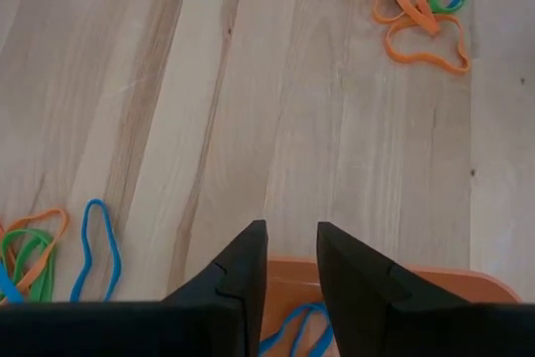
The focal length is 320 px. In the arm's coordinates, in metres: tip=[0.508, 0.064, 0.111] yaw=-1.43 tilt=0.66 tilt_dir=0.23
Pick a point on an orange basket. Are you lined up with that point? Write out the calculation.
Orange basket: at (476, 288)
Spot straight below the gripper: (291, 256)
Offset right in the picture ≈ 0.088 m
Offset up in the picture ≈ -0.019 m
Picture right, in the arm's axes = (cos(yaw), sin(yaw)) = (cos(-1.43), sin(-1.43)) = (0.140, -0.990)
Picture up, in the arm's axes = (-sin(yaw), cos(yaw)) = (0.990, 0.140)
Move = offset right * picture right + offset up * picture up = 0.088 * (0.140, -0.990) + (-0.019) * (0.990, 0.140) = (-0.006, -0.090) m
Goal = tip + move = (0.508, 0.064) + (-0.006, -0.090) = (0.502, -0.026) m
Length of the move = sqrt((-0.006)^2 + (-0.090)^2) = 0.090 m
Lined up (within 0.02 m)? 0.090 >= 0.02, so no
